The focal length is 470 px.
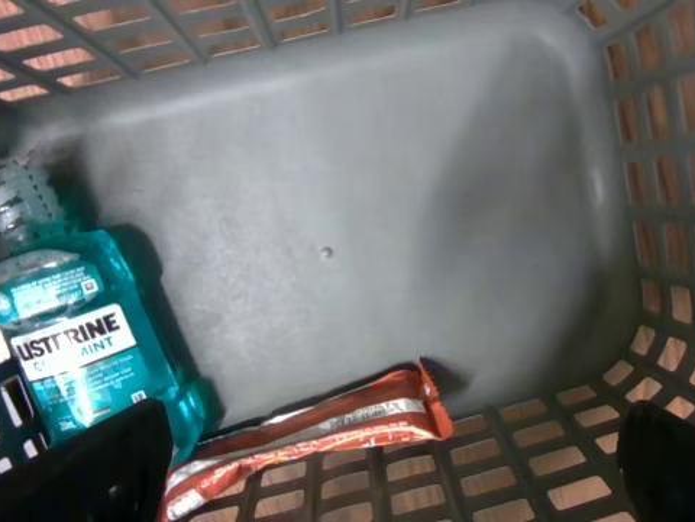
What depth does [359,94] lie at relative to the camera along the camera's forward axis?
267 millimetres

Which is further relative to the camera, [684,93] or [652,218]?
[652,218]

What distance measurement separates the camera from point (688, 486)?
0.231 feet

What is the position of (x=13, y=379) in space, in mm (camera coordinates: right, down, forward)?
(-179, 64, 269)

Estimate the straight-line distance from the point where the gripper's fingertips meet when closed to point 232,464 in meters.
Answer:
0.187

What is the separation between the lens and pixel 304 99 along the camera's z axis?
10.54 inches

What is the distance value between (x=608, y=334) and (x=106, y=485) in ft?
0.927

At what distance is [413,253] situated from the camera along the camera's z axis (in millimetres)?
279

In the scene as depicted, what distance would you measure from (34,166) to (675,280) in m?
0.346

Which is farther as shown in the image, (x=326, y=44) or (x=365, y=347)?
(x=365, y=347)

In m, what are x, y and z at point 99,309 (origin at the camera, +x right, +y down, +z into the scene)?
(-0.126, 0.025, 0.252)

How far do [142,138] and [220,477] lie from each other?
0.190 metres

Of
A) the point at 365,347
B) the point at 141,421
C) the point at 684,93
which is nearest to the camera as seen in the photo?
the point at 141,421

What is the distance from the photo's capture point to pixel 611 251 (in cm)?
27.5

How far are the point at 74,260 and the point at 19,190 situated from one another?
0.044 meters

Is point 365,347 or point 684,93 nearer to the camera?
point 684,93

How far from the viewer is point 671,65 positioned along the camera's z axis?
20.7cm

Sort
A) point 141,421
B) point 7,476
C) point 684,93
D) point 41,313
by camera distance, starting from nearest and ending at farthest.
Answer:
point 7,476 < point 141,421 < point 684,93 < point 41,313

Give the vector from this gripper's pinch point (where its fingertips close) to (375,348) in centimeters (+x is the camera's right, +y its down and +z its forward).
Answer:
(1.0, 2.0, 19.2)

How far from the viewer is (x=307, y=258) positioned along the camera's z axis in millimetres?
280

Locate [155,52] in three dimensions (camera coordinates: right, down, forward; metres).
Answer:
(-0.090, -0.098, 0.229)

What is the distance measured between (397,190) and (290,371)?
0.126m

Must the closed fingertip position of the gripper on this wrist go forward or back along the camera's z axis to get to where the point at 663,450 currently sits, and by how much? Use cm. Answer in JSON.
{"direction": "back", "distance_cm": 1.9}

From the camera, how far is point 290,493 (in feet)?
0.841

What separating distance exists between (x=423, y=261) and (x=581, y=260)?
99 mm

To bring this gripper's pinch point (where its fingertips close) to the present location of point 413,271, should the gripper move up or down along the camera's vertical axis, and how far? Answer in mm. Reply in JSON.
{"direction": "up", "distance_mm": 27}

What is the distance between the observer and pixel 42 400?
0.849 feet
